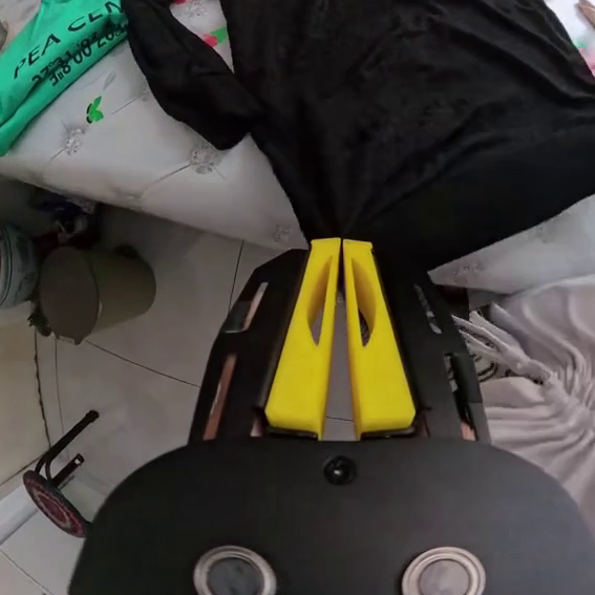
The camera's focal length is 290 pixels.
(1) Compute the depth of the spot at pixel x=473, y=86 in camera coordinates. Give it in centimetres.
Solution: Maybe 25.8 centimetres.
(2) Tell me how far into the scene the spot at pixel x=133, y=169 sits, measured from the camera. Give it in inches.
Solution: Roughly 11.9 inches from the viewpoint.
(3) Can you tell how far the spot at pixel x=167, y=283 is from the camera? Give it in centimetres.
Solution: Close to 121.6 centimetres.
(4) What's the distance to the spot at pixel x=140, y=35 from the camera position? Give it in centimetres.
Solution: Depth: 25.0 centimetres.
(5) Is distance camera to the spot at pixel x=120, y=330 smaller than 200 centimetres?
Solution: Yes.
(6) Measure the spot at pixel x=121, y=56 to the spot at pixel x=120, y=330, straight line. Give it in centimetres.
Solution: Around 123.1 centimetres, point to point.
